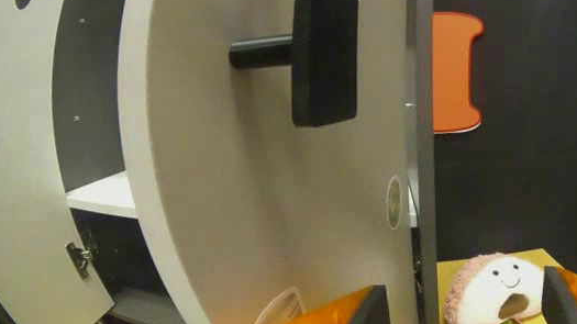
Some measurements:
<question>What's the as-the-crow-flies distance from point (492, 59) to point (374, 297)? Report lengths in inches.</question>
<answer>roughly 28.6 in</answer>
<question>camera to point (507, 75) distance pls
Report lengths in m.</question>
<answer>roughly 0.646 m</answer>
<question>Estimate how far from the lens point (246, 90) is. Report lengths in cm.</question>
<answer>roughly 13.4 cm</answer>
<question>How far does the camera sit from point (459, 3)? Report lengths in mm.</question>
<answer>roughly 644 mm</answer>
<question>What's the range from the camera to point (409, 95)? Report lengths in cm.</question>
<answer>roughly 30.0 cm</answer>
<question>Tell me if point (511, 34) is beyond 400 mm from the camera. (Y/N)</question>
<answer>Y</answer>
